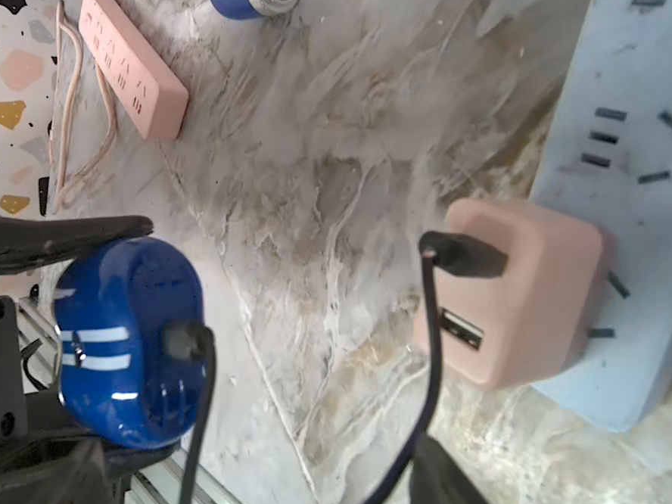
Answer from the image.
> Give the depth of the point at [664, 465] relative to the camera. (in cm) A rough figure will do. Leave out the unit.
17
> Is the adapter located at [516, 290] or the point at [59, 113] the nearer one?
adapter located at [516, 290]
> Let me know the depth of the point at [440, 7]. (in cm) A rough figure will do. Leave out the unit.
22
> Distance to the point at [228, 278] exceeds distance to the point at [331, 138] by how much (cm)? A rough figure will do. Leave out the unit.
6
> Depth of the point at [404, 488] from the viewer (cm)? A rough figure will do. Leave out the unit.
24
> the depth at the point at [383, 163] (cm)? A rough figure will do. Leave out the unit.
24
